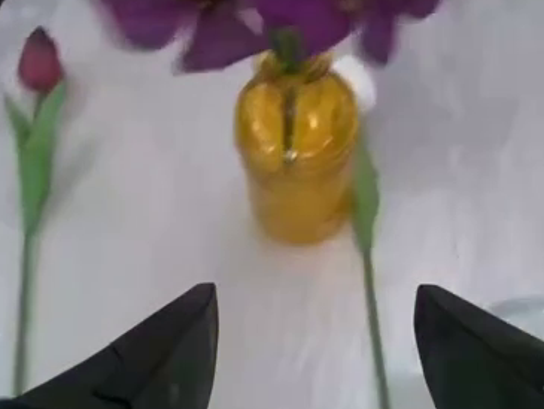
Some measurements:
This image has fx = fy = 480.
depth of the spot at pixel (137, 136)
(Unit: meters) Return JSON.
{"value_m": 0.362}
How far away from the viewer does the yellow vase seen at (298, 142) sit in meters? Return JSON.
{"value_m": 0.230}
Looking at this photo, is the spot at pixel (5, 315) or the spot at pixel (131, 353) farther from where the picture was taken? Return JSON.
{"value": "spot at pixel (5, 315)"}
Does the spot at pixel (446, 253) sit beyond the 0.43 m mark from the camera? Return JSON.
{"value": false}
Tell which is farther away: the spot at pixel (322, 36) or the spot at pixel (161, 279). Return JSON.
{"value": "spot at pixel (161, 279)"}
What distance separates the spot at pixel (510, 147) from the camera in meters? Return JSON.
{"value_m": 0.334}
